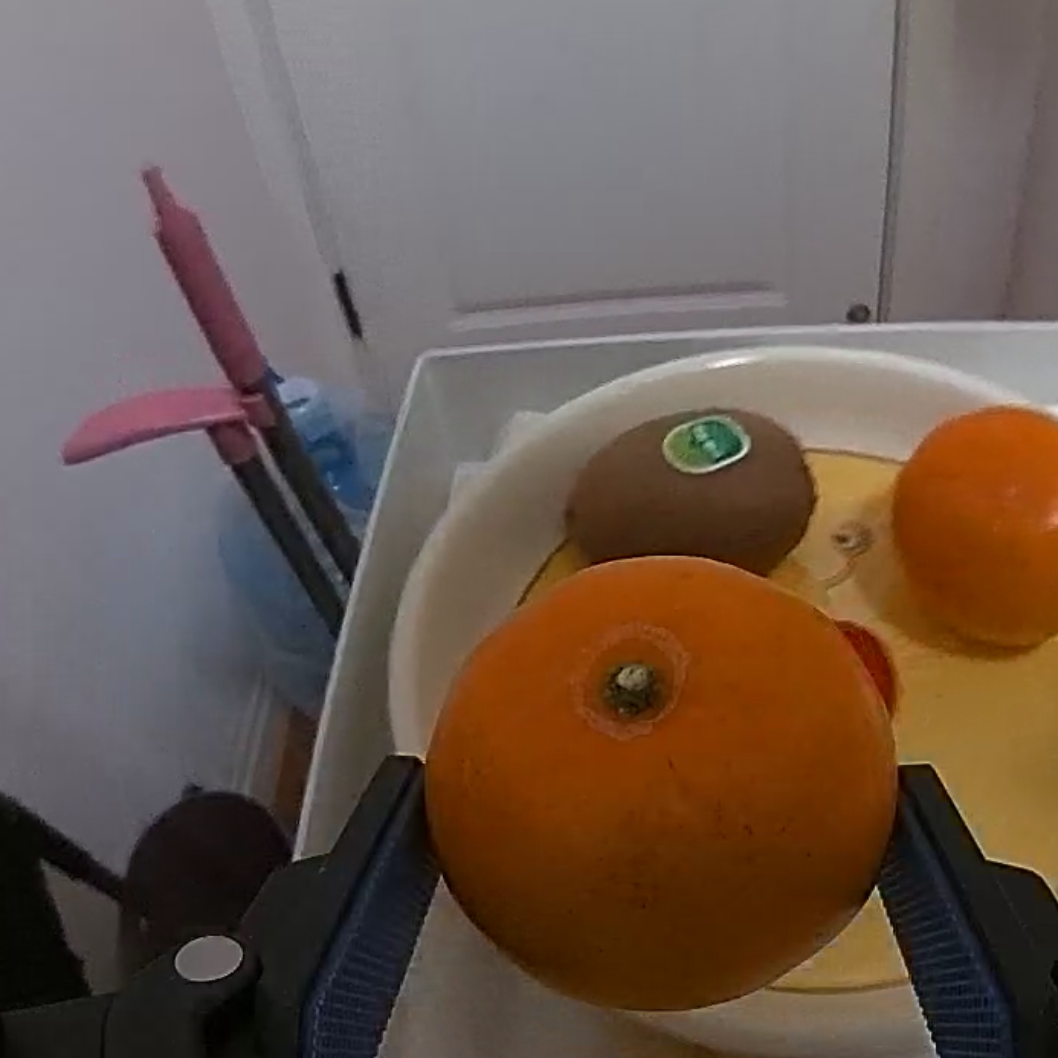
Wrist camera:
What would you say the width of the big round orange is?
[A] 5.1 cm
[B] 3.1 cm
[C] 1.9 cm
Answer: [A]
